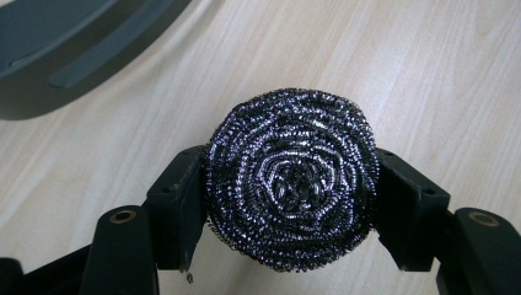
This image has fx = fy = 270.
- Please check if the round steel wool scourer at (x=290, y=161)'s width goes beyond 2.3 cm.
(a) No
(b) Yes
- b
